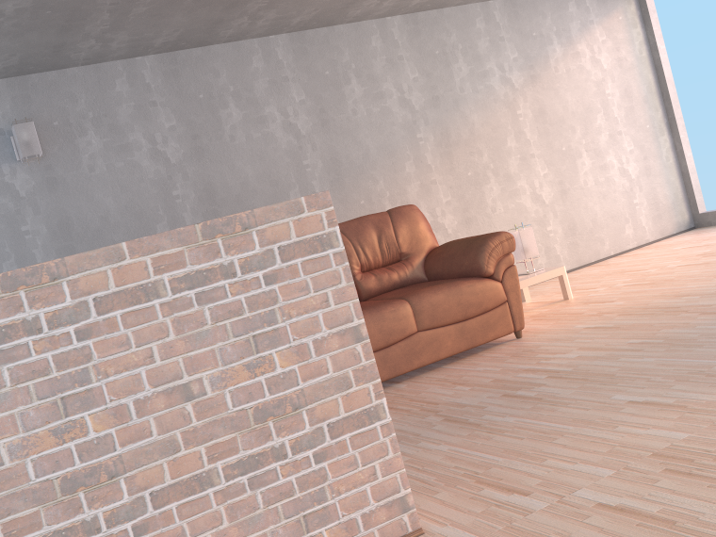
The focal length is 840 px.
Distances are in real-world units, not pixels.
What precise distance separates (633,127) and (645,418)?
18.0 ft

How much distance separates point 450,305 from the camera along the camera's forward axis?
4.81m

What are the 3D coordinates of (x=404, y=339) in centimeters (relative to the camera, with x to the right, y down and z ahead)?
(26, 40, 470)

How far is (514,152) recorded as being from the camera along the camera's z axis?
23.9 ft

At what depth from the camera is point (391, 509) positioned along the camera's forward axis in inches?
96.6

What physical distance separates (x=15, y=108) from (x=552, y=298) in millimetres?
4017

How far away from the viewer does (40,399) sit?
2045 mm

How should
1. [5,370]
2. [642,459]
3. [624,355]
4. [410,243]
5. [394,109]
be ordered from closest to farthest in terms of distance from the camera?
[5,370], [642,459], [624,355], [410,243], [394,109]

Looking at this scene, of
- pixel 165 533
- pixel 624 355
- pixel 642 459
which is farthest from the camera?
pixel 624 355

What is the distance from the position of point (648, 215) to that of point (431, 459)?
547 cm

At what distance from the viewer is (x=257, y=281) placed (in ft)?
7.60

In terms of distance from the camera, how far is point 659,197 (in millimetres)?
7990

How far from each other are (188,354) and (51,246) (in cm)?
371

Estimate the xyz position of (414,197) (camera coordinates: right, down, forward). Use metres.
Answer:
(0.45, -0.58, 6.80)

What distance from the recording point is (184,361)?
2.21 metres

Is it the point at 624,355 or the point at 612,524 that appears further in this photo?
the point at 624,355

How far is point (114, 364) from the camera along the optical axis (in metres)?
2.13

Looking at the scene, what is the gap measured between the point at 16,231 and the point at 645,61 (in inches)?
231

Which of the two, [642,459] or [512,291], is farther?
[512,291]

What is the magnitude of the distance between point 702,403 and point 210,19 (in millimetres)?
3911

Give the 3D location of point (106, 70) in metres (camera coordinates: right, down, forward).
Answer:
(-1.75, -1.38, 5.78)

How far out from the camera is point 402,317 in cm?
468

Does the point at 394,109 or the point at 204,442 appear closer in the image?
the point at 204,442
